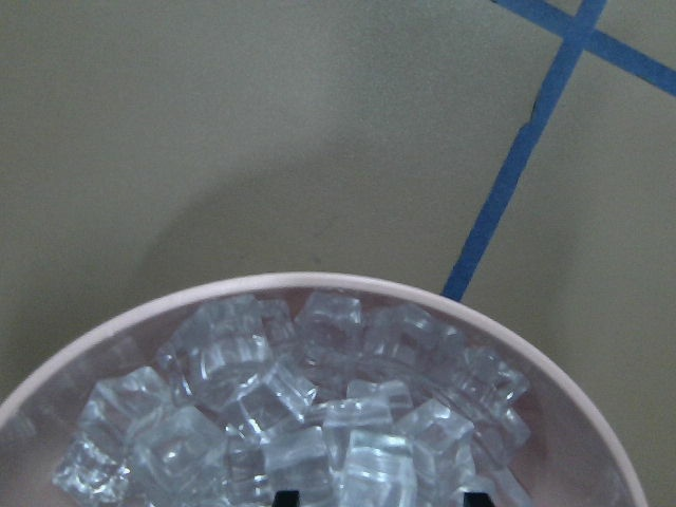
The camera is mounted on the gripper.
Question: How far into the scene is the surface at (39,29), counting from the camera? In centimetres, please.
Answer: The depth is 20.3 centimetres.

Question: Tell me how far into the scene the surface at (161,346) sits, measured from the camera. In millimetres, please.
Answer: Somewhere near 168 millimetres.

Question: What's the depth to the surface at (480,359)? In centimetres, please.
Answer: Somewhere near 15.8 centimetres.

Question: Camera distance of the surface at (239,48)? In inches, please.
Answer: It's 8.2 inches away.

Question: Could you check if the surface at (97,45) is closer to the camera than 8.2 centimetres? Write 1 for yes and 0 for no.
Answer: 0

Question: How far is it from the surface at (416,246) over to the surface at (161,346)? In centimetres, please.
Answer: It's about 11.5 centimetres.

